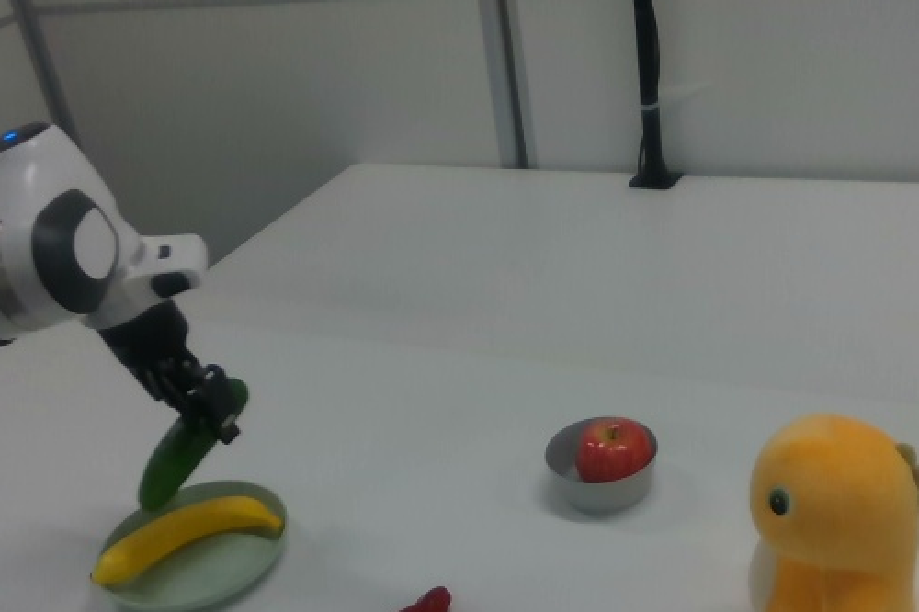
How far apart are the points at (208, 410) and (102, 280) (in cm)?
22.5
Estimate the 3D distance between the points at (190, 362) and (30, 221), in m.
0.23
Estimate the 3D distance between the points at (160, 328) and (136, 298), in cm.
4.5
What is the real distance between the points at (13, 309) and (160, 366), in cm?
21.2
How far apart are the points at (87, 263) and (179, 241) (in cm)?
14.6
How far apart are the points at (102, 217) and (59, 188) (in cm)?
3.9
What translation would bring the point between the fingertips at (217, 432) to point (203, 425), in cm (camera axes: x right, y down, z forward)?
-1.9, -0.7, 1.3
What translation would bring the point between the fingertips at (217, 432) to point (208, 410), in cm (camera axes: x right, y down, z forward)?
0.5, -2.3, -5.7
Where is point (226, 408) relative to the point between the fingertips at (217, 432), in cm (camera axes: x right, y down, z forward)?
2.5, -2.5, -6.4
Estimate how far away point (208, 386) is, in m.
1.06
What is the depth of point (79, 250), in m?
0.89
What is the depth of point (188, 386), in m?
1.09
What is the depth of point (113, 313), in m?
1.00
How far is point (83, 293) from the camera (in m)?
0.89
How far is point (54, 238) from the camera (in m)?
0.87
